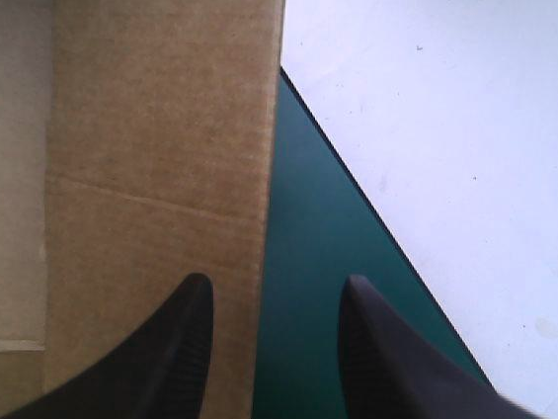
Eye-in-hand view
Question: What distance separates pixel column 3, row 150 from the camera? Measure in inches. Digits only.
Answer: 9.2

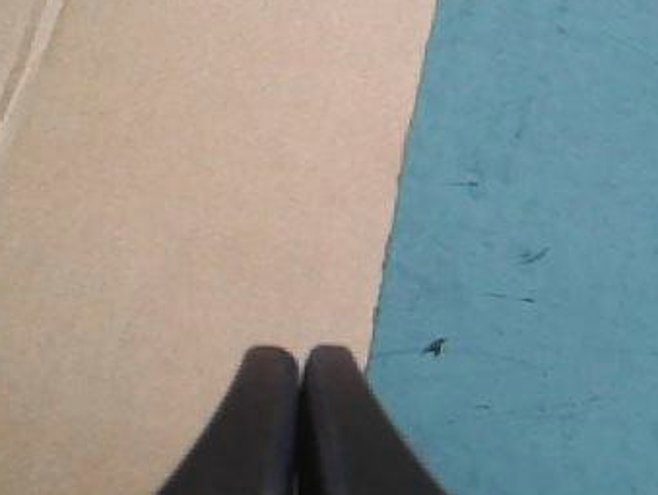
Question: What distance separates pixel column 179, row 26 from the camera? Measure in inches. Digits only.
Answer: 9.8

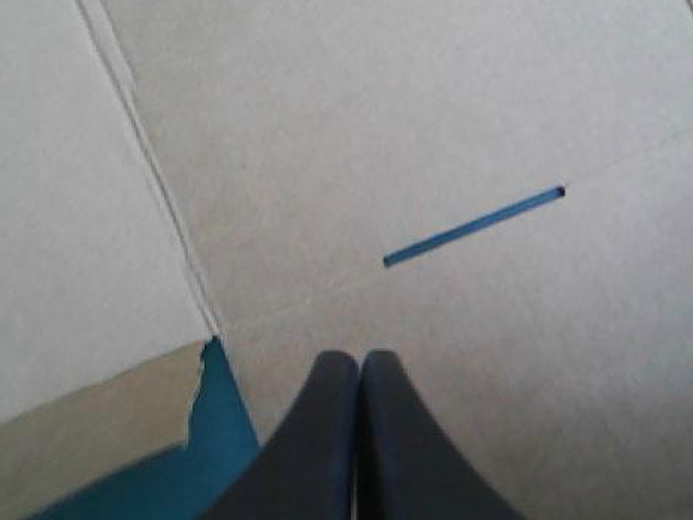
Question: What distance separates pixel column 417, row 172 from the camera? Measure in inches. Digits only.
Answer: 9.2

